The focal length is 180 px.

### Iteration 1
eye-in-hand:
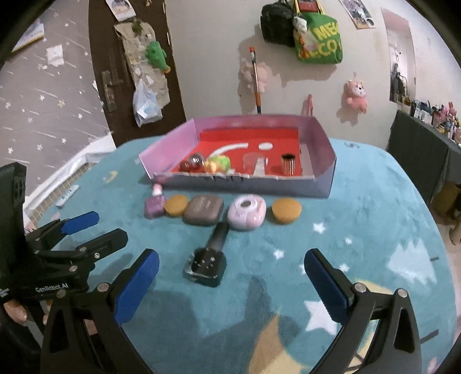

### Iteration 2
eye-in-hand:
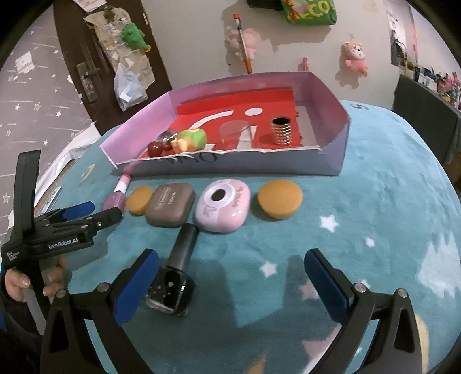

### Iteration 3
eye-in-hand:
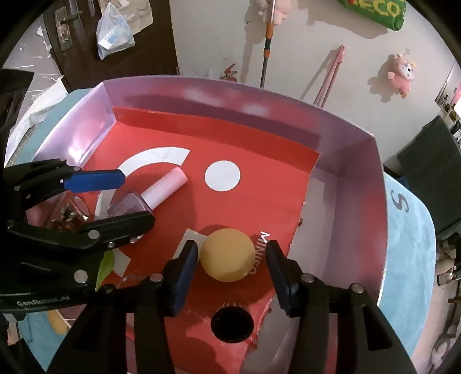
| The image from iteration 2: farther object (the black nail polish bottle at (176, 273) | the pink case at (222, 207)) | The pink case |
